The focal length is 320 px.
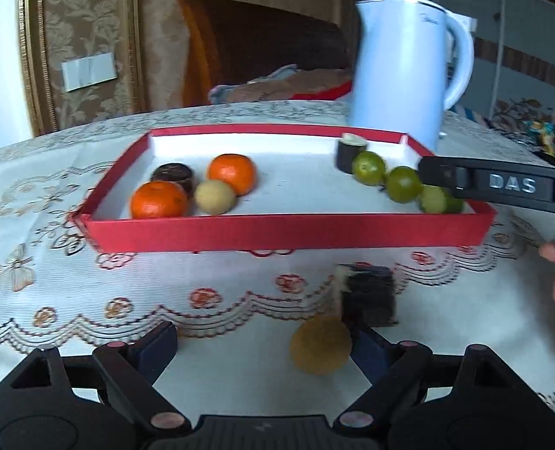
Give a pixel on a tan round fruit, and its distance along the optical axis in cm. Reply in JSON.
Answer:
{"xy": [215, 196], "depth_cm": 24.0}

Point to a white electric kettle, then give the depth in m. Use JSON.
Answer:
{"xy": [403, 62], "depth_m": 0.381}

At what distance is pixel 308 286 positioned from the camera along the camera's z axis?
19.4cm

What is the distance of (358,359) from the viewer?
0.117 meters

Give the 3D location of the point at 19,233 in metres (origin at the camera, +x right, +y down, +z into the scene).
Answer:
(-0.234, 0.003, 0.224)

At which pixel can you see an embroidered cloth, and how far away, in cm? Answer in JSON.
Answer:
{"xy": [29, 264], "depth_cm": 19.1}

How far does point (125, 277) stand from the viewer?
0.625 feet

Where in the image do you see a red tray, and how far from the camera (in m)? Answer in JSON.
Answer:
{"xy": [287, 232], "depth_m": 0.210}

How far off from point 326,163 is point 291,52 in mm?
1567

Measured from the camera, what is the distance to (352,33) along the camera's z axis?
109.29 inches

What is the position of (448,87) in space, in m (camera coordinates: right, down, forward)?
(0.290, -0.238, 0.454)

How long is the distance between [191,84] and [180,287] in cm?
113.9

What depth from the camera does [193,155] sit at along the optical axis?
358mm

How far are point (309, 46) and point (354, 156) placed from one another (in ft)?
6.087

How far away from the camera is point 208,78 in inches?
43.34

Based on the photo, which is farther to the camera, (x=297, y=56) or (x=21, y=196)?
(x=297, y=56)

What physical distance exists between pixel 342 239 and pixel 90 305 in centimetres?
17.1

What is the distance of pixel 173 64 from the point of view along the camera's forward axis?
1.088 m

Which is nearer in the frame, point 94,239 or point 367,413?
point 367,413

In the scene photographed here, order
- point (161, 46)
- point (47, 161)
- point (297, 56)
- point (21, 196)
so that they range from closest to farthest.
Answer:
1. point (21, 196)
2. point (47, 161)
3. point (161, 46)
4. point (297, 56)

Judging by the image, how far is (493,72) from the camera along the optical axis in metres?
2.563
